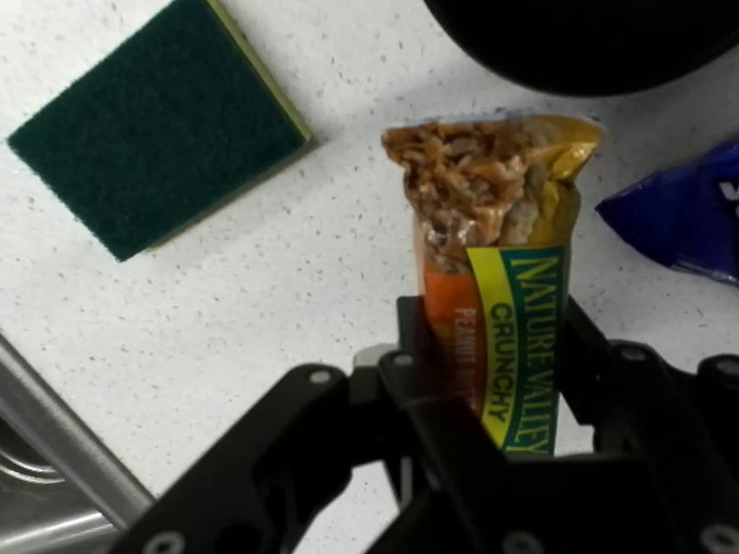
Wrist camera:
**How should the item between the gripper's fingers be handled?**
Grip it gently so that the crunchy bar inside doesn't crumble.

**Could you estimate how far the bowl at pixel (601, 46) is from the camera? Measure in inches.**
6.8

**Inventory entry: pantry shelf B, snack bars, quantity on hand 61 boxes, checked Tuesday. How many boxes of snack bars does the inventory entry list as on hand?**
The entry lists 61 boxes on hand.

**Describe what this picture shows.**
A black gripper is around a Nature Valley Crunchy bar on a speckled white counter, with a green-and-yellow sponge, a round black object, a blue wrapper and the edge of a metal sink nearby.

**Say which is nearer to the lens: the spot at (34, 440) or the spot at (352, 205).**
spot at (352, 205)

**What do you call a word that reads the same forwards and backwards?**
A palindrome

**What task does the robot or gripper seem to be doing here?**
Grasping a wrapped snack bar

